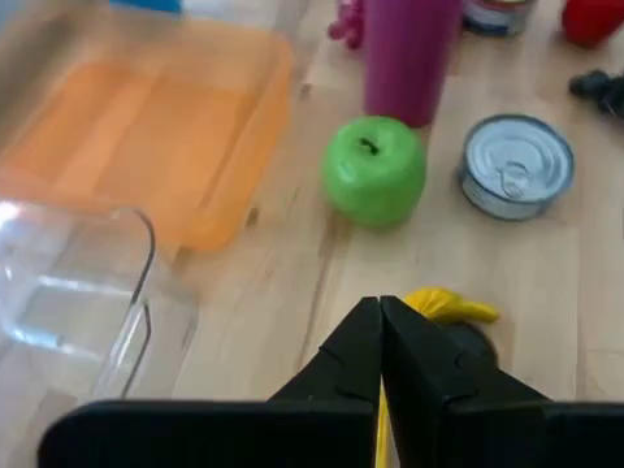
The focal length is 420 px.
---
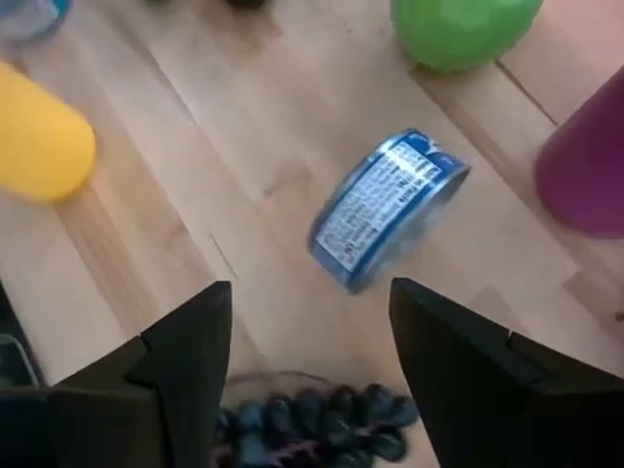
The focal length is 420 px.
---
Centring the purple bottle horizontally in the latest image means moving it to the left.
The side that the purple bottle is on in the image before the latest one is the right.
